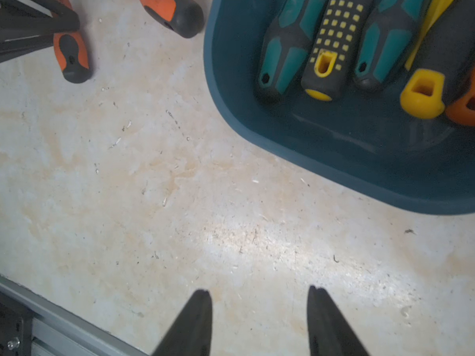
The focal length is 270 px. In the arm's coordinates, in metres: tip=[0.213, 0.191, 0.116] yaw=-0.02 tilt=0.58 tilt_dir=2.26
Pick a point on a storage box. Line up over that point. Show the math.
Storage box: at (421, 177)
Going straight down, the gripper lands at: (319, 210)
Error right in the picture: about 0.058 m
Error up in the picture: about 0.031 m
Picture right, in the arm's axes = (cos(yaw), sin(yaw)) = (cos(-0.02), sin(-0.02)) = (1.000, -0.020)
Picture up, in the arm's axes = (-sin(yaw), cos(yaw)) = (0.020, 1.000)
Move = error right * picture right + error up * picture up = 0.058 * (1.000, -0.020) + 0.031 * (0.020, 1.000) = (0.059, 0.030) m
New position = tip + move = (0.213, 0.191) + (0.059, 0.030) = (0.272, 0.221) m
Distance to move = sqrt(0.059^2 + 0.030^2) = 0.066 m
Lined up already (within 0.02 m)? 0.066 >= 0.02, so no
